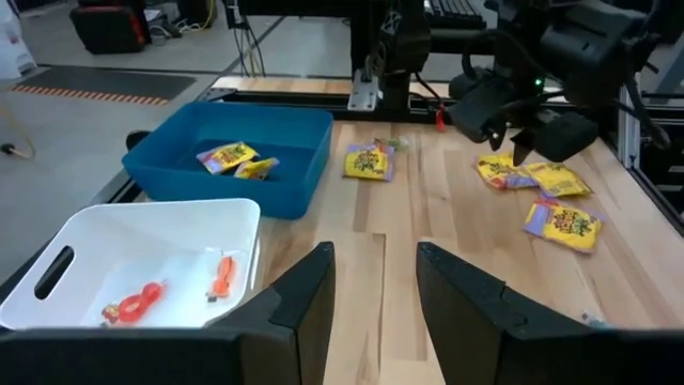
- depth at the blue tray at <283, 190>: 421 mm
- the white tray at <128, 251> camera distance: 395 mm
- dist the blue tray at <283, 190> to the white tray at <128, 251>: 190 mm
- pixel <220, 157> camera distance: 548 mm
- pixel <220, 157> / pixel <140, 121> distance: 2360 mm
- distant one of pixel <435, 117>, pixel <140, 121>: Pixel <140, 121>
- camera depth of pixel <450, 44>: 867 mm
